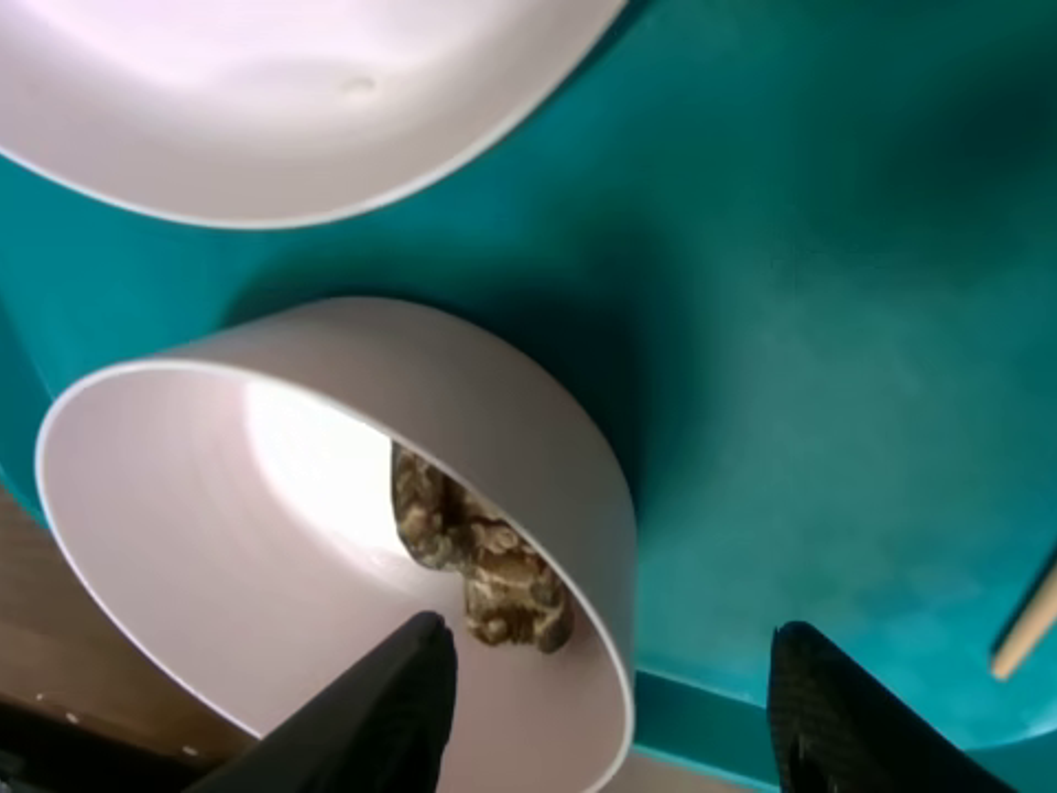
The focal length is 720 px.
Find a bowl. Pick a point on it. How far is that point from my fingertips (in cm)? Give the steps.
Where the fingertips would meet: at (606, 652), depth ≈ 9.5 cm
Bowl: at (212, 452), depth ≈ 15.8 cm
Ahead = object depth - fingertip depth = 15.8 - 9.5 = 6.3 cm
Right of the fingertips ≈ -8.8 cm
Down from the fingertips ≈ -2.2 cm
Distance = √(ahead² + right² + down²) = √(6.3² + (-8.8)² + (-2.2)²) = 11.0 cm
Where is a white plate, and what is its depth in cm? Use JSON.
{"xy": [243, 113], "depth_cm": 12.1}
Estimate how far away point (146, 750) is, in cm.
34.8
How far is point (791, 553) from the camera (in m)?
0.149
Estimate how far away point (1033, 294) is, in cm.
10.6
